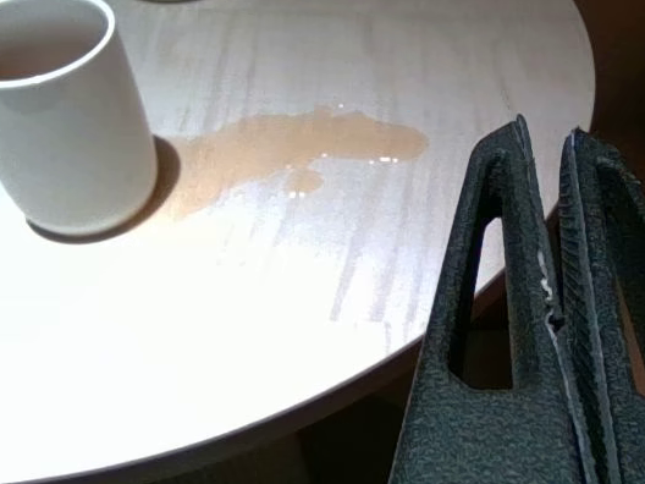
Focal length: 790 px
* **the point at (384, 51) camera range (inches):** 20
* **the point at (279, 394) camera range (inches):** 13
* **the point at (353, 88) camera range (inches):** 19
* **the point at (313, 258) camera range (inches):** 15
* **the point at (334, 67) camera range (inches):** 19
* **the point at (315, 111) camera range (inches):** 18
